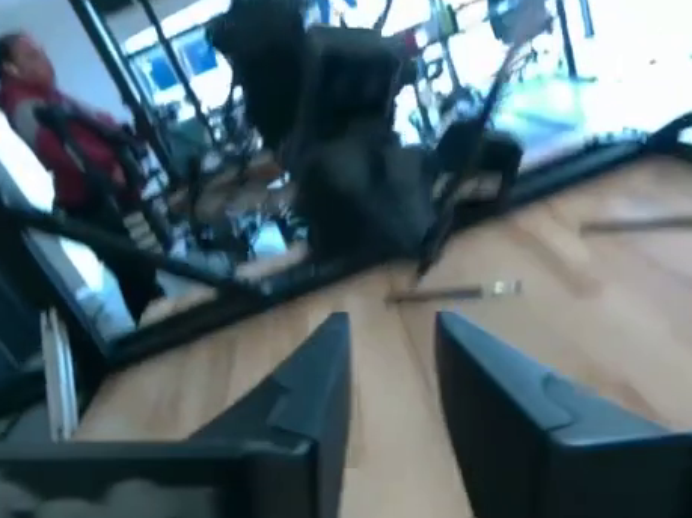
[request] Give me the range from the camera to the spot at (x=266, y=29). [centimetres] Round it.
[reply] The spot at (x=266, y=29) sits about 28 centimetres away.
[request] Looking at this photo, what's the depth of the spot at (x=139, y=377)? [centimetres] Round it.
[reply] Depth: 59 centimetres.
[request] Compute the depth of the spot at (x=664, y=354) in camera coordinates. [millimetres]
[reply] It's about 320 millimetres away.
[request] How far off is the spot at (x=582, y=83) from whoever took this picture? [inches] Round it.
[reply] Roughly 146 inches from the viewpoint.
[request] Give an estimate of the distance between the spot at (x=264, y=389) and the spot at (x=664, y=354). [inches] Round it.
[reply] roughly 13 inches
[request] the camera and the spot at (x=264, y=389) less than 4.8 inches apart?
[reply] Yes.
